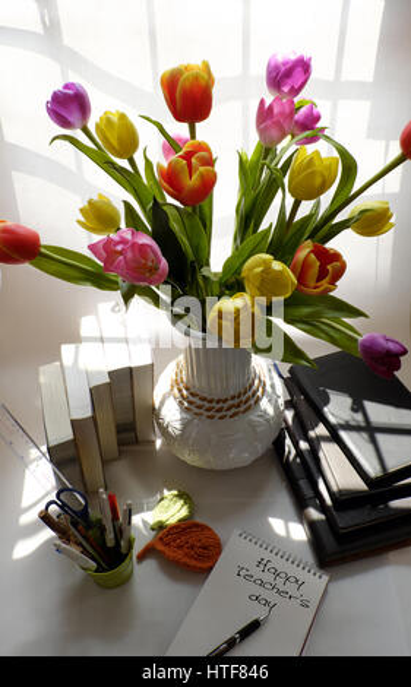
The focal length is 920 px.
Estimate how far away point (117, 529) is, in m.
1.18
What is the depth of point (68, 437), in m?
1.23
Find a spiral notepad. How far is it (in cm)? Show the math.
Pixel: (250, 598)
Edges: (168, 648), (319, 570)
Apparent size = sqrt((319 - 168)**2 + (648 - 570)**2) = 170 px
Real size ~ 22.0 cm
Distance = focal length * real size / apparent size = 920 * 22.0 / 170 = 119.1 cm
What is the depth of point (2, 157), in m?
1.42
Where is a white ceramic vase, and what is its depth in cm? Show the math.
Pixel: (218, 405)
Edges: (155, 388), (281, 423)
Apparent size = sqrt((281 - 155)**2 + (423 - 388)**2) = 131 px
Real size ~ 18.1 cm
Distance = focal length * real size / apparent size = 920 * 18.1 / 131 = 127.1 cm
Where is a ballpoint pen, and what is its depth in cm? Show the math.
Pixel: (239, 636)
Edges: (206, 655), (269, 613)
Apparent size = sqrt((269 - 206)**2 + (655 - 613)**2) = 76 px
Real size ~ 9.5 cm
Distance = focal length * real size / apparent size = 920 * 9.5 / 76 = 115.0 cm
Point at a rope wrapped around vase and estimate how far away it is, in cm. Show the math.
Pixel: (217, 404)
Edges: (173, 395), (262, 396)
Apparent size = sqrt((262 - 173)**2 + (396 - 395)**2) = 89 px
Real size ~ 12.4 cm
Distance = focal length * real size / apparent size = 920 * 12.4 / 89 = 128.2 cm
